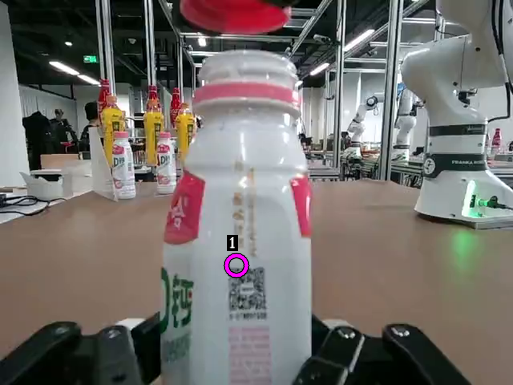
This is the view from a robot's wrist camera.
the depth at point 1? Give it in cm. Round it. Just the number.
10
